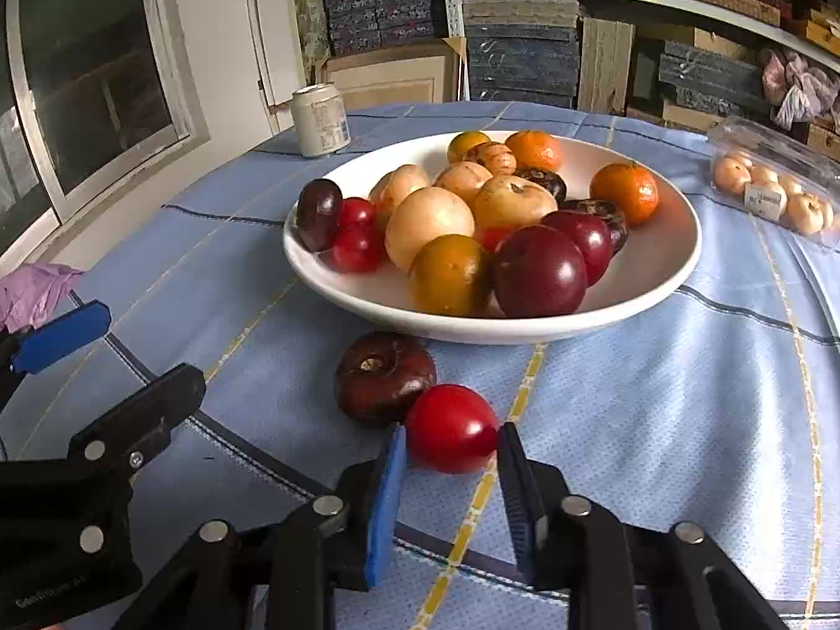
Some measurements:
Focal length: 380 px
Q1. In Hebrew reading order, which of the dark purple fruit near (x=316, y=217) or the red fruit near (x=587, y=231) would be read first?
A1. the red fruit

Q2. If this photo were rotated 90 degrees clockwise, would the dark purple fruit near (x=316, y=217) be above or below the red fruit near (x=587, y=231)?
A2. above

